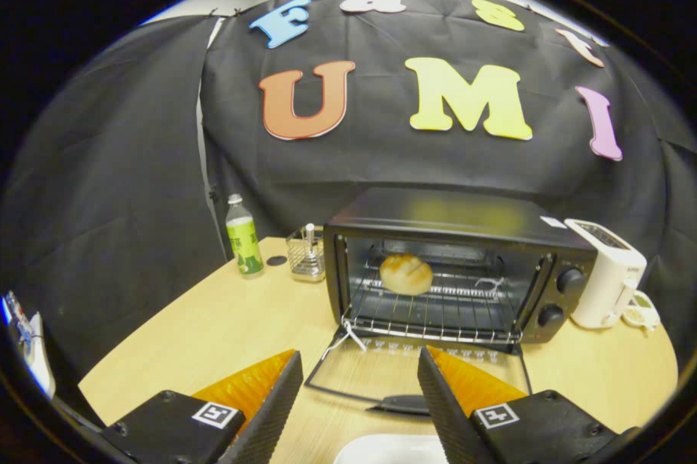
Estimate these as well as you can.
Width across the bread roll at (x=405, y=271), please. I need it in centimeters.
Approximately 7.0 cm
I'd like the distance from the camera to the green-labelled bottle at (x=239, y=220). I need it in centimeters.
Approximately 45.3 cm
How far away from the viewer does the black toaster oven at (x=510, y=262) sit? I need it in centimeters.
Approximately 34.7 cm
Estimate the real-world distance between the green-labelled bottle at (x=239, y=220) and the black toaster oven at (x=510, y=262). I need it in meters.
Approximately 0.504 m
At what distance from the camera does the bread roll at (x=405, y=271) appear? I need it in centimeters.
Approximately 32.7 cm
